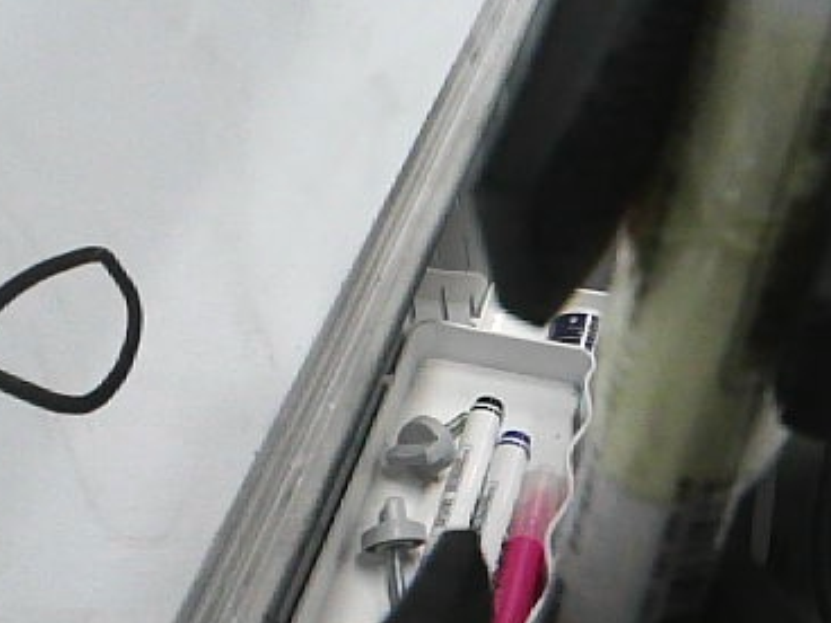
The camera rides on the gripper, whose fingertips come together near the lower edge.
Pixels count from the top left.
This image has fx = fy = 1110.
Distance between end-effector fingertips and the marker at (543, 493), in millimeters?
340
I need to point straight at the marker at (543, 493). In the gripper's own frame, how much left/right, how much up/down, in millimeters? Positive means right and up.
[-11, -164]
